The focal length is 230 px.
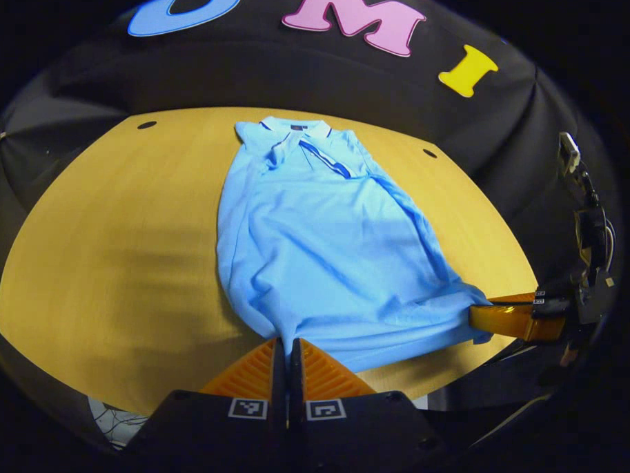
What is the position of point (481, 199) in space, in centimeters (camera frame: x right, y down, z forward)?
(50.5, -12.9, 52.0)

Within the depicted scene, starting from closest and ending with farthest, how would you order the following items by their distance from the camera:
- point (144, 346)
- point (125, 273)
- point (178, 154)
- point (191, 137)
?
point (144, 346)
point (125, 273)
point (178, 154)
point (191, 137)

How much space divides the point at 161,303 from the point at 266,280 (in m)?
0.11

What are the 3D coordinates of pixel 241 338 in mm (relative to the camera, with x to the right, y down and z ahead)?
(-62, 100, 167)

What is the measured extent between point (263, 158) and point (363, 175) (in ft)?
0.57

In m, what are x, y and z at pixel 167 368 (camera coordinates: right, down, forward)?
(-0.123, 0.127, 0.126)

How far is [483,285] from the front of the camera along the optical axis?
0.29 meters

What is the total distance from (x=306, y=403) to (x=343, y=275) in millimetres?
171

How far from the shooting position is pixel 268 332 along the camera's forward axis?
15.1cm

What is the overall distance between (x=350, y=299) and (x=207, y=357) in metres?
0.15

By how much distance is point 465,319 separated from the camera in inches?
6.96

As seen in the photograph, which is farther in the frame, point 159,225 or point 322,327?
point 159,225

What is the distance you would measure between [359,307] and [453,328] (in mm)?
105

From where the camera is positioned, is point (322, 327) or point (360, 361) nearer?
point (360, 361)

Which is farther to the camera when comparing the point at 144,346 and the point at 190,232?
the point at 190,232

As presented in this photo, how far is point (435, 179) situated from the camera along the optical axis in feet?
1.58

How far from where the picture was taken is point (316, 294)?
208 mm

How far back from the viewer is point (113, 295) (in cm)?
14.7

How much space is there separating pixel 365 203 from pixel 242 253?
0.20 m

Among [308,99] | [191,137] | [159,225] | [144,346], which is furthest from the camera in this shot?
[308,99]

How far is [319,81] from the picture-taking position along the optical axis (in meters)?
0.46

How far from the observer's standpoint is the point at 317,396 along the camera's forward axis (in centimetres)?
7.0

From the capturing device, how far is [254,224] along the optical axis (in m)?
0.25
